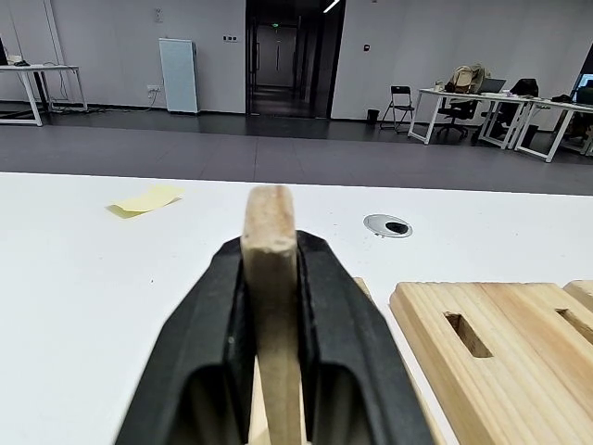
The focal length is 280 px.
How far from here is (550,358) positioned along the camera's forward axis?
0.169m

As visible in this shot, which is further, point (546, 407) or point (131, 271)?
point (131, 271)

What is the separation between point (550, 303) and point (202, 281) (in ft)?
0.867

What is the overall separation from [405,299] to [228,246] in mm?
171

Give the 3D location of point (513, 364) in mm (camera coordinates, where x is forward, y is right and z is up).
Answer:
(162, 128, -77)

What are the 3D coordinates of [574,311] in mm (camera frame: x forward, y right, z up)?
(204, 206, -58)

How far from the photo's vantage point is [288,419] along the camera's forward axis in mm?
81

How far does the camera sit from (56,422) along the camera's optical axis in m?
0.141

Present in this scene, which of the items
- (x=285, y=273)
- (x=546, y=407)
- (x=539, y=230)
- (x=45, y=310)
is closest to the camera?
(x=285, y=273)

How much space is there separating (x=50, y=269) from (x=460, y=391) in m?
0.311

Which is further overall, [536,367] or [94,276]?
[94,276]

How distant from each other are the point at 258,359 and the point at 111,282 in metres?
0.214

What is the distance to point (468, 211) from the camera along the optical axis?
40.0 centimetres

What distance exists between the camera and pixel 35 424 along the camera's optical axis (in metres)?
0.139

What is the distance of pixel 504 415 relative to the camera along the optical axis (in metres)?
0.135

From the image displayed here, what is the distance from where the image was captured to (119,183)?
15.89 inches

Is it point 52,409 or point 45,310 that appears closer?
point 52,409

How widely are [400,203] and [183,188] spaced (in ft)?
1.038

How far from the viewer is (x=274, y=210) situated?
0.222ft

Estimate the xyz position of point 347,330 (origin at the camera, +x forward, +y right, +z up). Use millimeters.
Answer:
(51, 10, -18)

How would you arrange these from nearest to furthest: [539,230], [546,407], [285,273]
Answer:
[285,273]
[546,407]
[539,230]

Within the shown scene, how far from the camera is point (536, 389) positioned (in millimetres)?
149

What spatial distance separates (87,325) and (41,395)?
0.049 m
